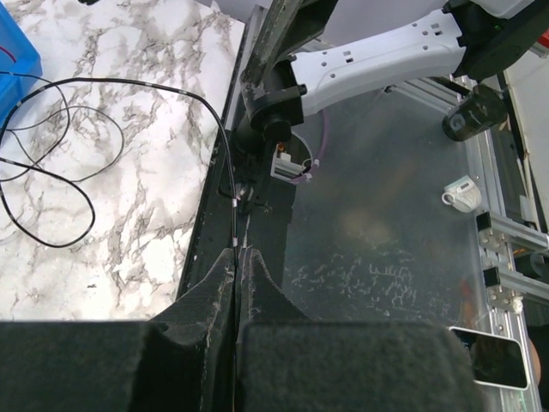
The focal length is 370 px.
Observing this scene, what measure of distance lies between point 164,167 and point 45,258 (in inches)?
7.08

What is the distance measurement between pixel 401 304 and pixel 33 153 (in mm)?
542

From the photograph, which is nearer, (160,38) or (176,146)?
(176,146)

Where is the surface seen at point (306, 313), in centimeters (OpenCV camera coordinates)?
(4.2, 14.3, 49.4)

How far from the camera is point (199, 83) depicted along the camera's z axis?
1.895 feet

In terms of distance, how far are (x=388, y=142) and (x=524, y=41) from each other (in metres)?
0.30

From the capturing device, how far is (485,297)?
65.0cm

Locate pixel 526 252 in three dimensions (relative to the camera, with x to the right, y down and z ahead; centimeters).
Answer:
(48.8, 9.1, 73.2)

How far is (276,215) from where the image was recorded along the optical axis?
21.01 inches

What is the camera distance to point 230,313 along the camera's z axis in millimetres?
86

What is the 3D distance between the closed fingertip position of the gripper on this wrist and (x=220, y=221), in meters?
0.35

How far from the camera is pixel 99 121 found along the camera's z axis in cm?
48.1

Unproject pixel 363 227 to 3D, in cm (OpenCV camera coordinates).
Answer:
(14.0, 3.4, 59.6)

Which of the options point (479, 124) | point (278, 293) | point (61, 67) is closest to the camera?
point (278, 293)

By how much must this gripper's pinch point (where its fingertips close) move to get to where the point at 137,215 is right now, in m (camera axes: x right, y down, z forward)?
(-0.156, -0.009, 0.304)

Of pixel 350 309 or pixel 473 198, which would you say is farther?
pixel 473 198

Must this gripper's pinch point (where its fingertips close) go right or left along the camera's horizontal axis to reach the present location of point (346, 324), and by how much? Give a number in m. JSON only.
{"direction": "right", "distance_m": 0.020}

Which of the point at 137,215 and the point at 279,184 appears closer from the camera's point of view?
the point at 137,215

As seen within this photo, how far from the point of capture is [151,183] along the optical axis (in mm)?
478

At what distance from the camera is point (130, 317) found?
404 millimetres

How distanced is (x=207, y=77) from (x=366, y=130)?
303mm

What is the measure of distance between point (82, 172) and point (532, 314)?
862 millimetres

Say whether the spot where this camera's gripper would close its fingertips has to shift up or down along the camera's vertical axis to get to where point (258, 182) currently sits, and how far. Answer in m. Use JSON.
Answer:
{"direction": "up", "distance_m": 0.054}

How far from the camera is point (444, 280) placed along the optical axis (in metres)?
0.62

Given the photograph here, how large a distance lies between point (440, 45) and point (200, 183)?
338 millimetres

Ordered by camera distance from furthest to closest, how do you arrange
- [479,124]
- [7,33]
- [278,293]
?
[479,124] > [7,33] > [278,293]

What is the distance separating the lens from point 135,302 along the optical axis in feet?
1.35
